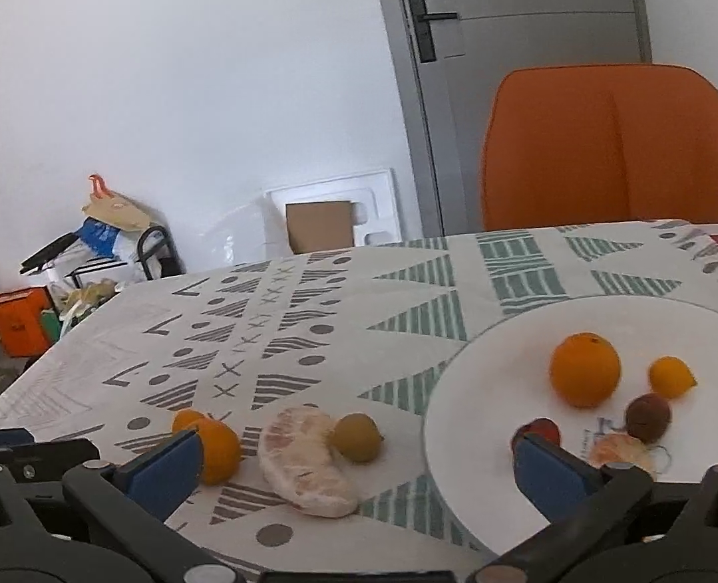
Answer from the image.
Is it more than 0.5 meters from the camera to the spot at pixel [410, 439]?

No

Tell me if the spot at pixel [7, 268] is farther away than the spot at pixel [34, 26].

Yes

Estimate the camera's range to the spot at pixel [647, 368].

0.255 meters

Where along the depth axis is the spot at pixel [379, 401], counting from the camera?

0.301 meters

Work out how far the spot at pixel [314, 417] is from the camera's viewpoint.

0.289 meters

